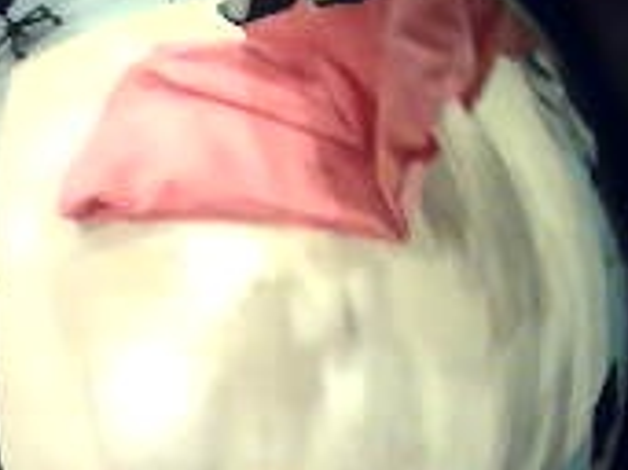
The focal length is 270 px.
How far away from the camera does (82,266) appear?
19.6 centimetres

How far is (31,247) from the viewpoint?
0.605 feet

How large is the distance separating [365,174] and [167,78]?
21.6cm

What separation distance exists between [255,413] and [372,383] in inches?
4.15

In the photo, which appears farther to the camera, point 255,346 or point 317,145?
point 317,145

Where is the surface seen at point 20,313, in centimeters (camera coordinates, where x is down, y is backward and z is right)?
(6.6, -15.8, -28.5)

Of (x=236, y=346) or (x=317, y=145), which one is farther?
(x=317, y=145)

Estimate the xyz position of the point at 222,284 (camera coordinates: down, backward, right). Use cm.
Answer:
(4.1, -22.6, -7.4)

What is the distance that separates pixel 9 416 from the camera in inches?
4.49

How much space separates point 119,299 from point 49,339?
0.300ft

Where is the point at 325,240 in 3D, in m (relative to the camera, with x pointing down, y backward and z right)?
(0.005, -0.261, 0.009)

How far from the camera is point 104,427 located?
0.504 ft

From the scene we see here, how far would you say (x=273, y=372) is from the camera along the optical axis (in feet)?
0.706

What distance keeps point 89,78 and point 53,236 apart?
23.3 cm

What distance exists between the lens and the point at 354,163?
0.275 meters

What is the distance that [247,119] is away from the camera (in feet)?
0.872

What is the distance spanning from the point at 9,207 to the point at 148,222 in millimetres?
197

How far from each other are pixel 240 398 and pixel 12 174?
379 mm

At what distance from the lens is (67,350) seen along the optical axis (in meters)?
0.165

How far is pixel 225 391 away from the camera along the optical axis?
7.85 inches

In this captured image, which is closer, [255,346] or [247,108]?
[255,346]
